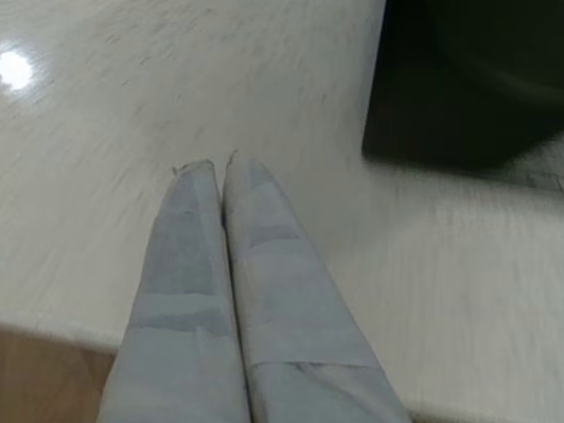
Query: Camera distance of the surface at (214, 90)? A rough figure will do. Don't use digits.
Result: thirty-six centimetres
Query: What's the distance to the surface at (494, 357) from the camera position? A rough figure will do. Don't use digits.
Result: thirty-four centimetres
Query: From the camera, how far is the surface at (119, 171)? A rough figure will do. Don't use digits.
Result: thirty-five centimetres
